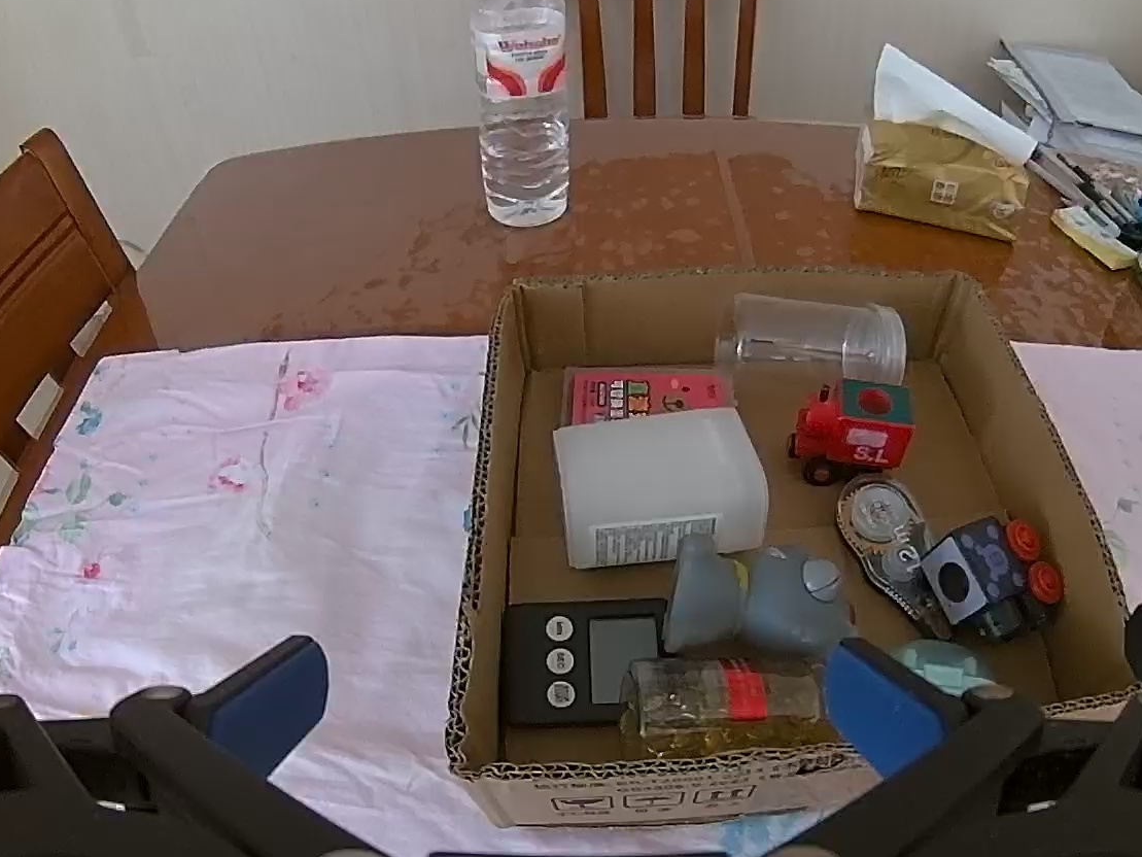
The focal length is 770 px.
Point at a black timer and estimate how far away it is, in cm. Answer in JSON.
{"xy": [565, 655], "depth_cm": 29.7}
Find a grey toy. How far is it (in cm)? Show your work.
Pixel: (783, 605)
Edge pixels: (671, 592), (842, 599)
Size in pixels = sqrt((842 - 671)**2 + (599 - 592)**2) = 171 px
Real size ~ 6.3 cm
Distance from the camera = focal length * real size / size in pixels = 770 * 6.3 / 171 = 28.4 cm
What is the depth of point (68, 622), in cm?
33.6
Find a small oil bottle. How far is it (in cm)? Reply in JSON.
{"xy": [686, 707], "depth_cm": 24.0}
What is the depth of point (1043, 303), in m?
0.465
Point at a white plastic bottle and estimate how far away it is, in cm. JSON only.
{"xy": [520, 19], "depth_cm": 42.0}
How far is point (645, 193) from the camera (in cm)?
56.0
